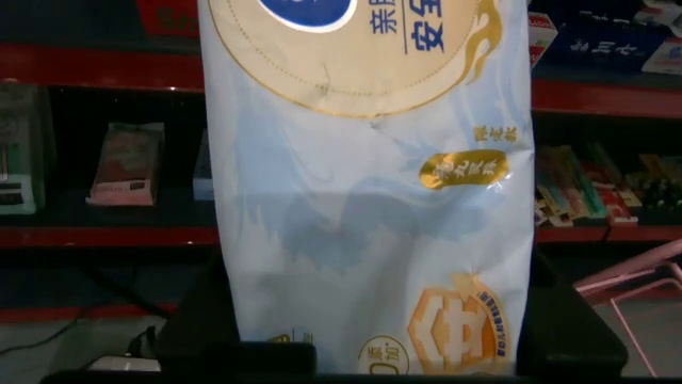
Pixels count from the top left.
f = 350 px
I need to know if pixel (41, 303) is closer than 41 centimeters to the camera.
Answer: no
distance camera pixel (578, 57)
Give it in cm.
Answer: 44.9
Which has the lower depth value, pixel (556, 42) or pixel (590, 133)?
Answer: pixel (556, 42)
